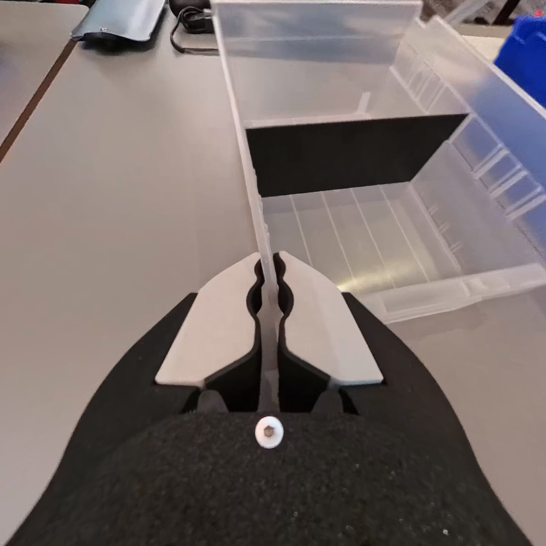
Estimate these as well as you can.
1. Depth to the surface at (277, 26), please.
Roughly 22.4 cm.
2. I want to know how far the surface at (372, 238) is from the camera.
The camera is 22.8 cm from the surface at (372, 238).
3. Checking: how far is the surface at (319, 6) from the surface at (479, 225)?
Around 25.2 cm, point to point.
4. Can you tell me which is farther away, the surface at (319, 6) or the surface at (230, 132)?
The surface at (230, 132) is deeper.
5. Check which of the surface at (112, 31) and the surface at (522, 387) is farther from the camera.
It's the surface at (112, 31).
6. How far away does the surface at (479, 225) sit from the point where this was shot?
I'd estimate 19.9 cm.
